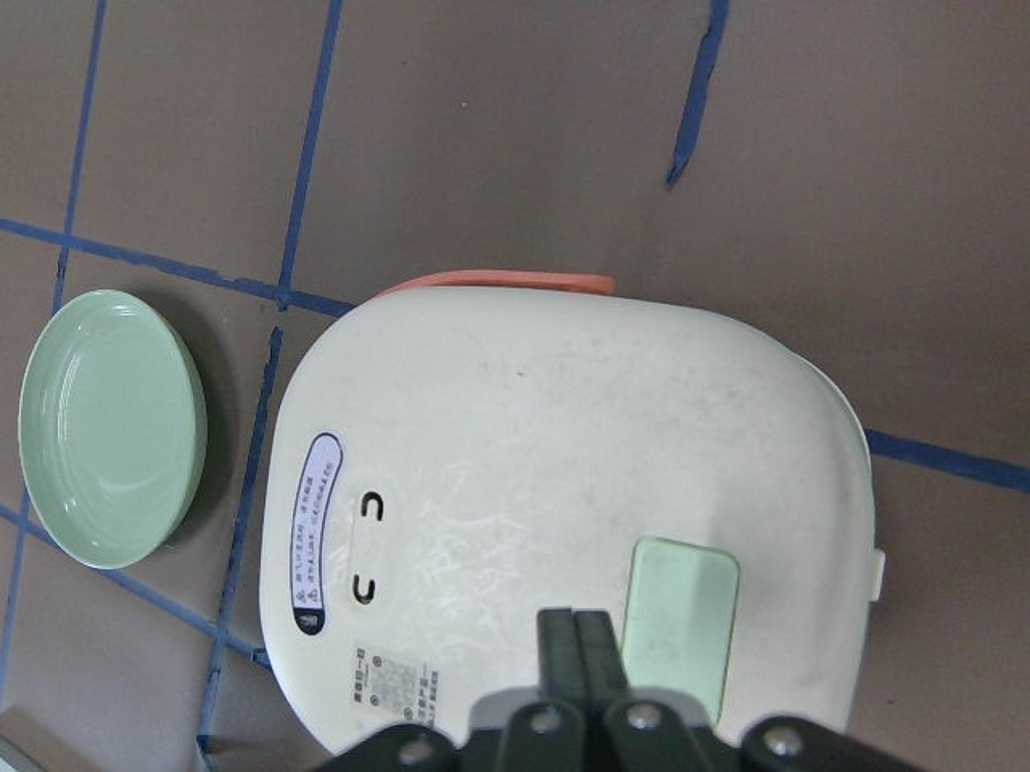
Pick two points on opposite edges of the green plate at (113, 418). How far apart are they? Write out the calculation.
Physical span ≈ 19.6 cm
Opposite edges: (112, 291), (112, 566)
Apparent span = 566 - 291 = 275 px
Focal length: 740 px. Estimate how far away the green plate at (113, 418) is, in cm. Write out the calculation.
Depth = focal length × physical span / apparent span = 740 × 19.6 / 275 = 52.7 cm
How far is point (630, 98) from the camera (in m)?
0.376
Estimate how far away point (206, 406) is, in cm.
51.5
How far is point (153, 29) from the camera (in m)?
0.541
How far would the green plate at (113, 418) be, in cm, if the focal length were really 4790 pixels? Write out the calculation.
Depth = focal length × physical span / apparent span = 4790 × 19.6 / 275 = 341.4 cm
